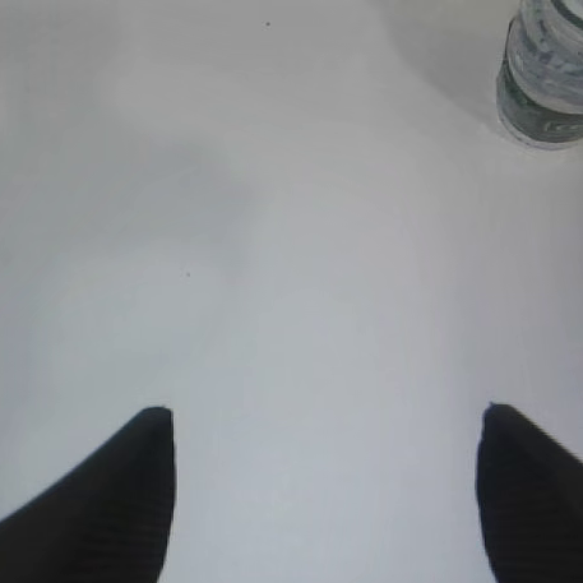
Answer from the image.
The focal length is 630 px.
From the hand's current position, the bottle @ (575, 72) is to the right.
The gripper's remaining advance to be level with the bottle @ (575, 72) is 15 centimetres.
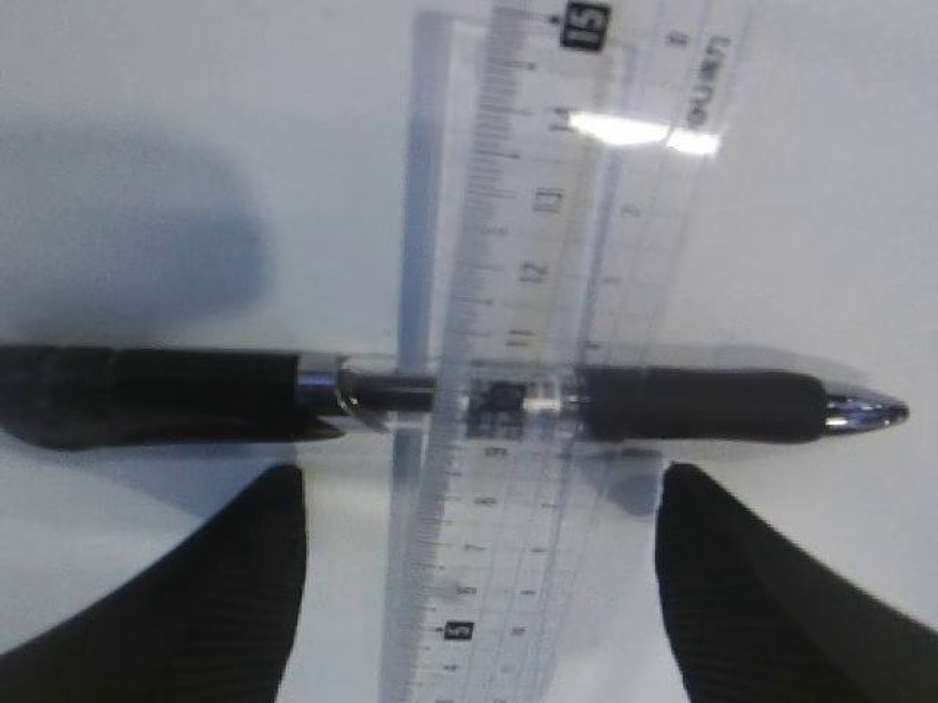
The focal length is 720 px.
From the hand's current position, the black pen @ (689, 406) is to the right.
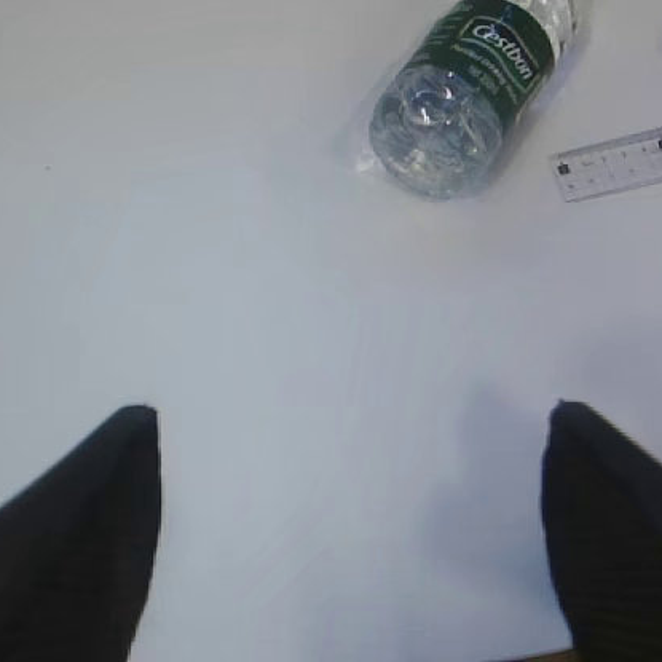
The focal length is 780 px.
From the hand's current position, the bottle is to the right.
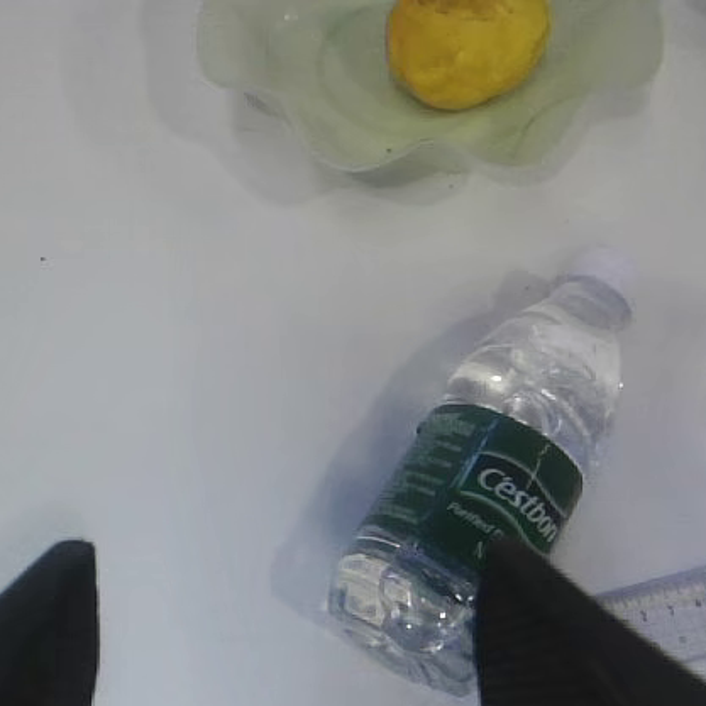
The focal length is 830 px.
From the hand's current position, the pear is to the right.
